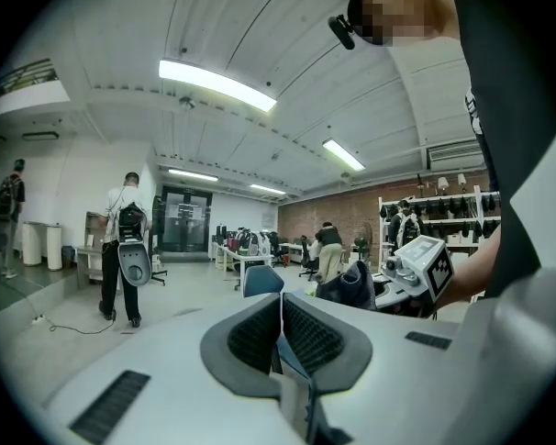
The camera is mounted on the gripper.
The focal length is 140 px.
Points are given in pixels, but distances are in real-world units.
Euclidean pixel (311, 263)–pixel (393, 160) - 3.34 m
pixel (312, 130) distance from viewpoint - 2.19 m
estimated depth of pixel (294, 178) - 4.40 m
